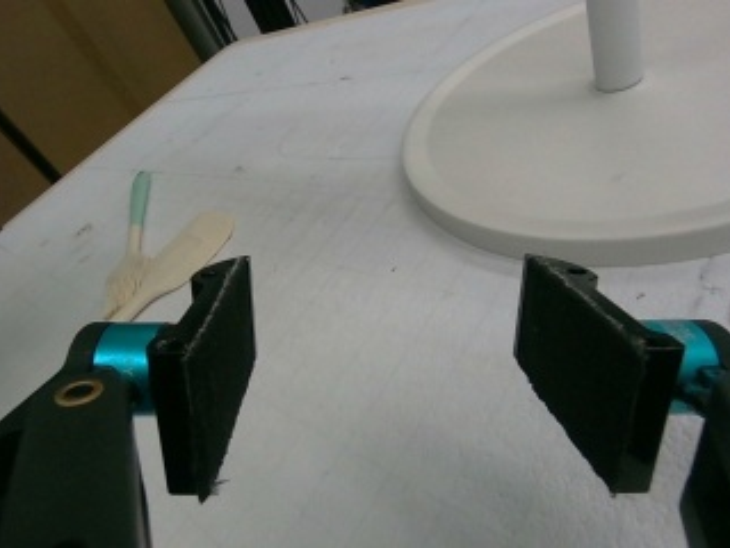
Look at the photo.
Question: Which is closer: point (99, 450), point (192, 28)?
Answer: point (99, 450)

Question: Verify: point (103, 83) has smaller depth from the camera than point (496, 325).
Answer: no

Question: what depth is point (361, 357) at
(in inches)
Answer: around 7.5 inches

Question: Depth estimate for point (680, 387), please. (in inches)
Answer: around 3.0 inches

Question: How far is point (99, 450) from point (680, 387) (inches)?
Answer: around 3.1 inches

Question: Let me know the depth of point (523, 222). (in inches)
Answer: around 7.4 inches

